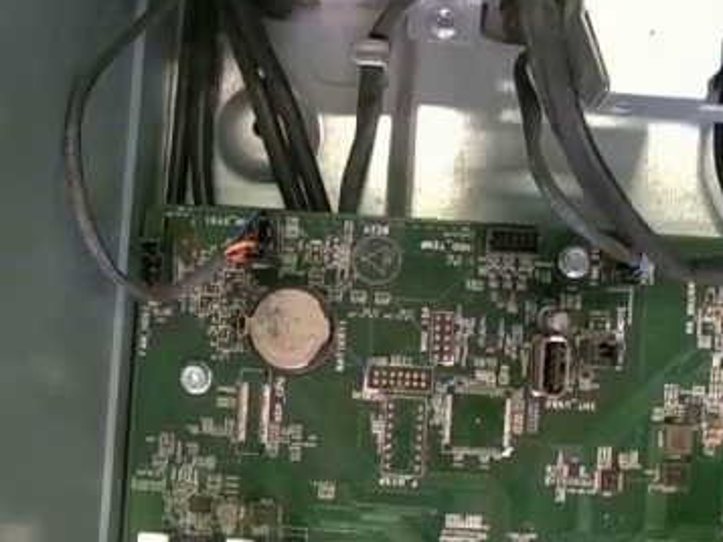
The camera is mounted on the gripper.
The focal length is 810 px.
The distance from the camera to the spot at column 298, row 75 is 9.1 inches.
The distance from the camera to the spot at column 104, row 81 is 7.4 inches.
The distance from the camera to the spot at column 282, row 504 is 8.0 inches.
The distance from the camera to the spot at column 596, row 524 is 7.8 inches.
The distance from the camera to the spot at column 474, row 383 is 8.0 inches.
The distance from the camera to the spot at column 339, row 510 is 7.9 inches.
